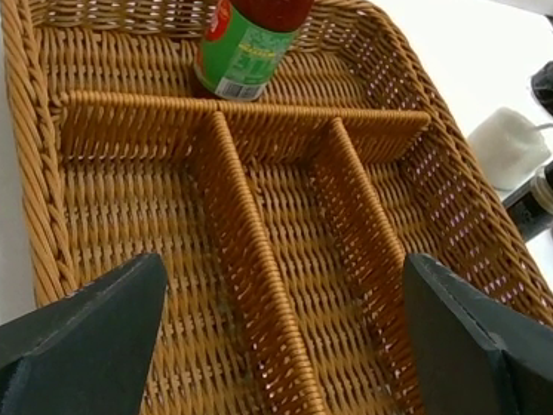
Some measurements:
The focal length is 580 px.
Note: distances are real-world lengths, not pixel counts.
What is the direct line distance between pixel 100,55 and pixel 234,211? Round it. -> 6 inches
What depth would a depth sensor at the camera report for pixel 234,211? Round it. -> 12 inches
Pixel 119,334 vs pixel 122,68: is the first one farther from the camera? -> Nope
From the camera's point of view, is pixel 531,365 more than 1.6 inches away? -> Yep
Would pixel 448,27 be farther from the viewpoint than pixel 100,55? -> Yep
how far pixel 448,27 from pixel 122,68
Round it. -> 16 inches
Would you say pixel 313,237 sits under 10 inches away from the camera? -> Nope
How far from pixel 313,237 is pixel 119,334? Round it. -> 10 inches
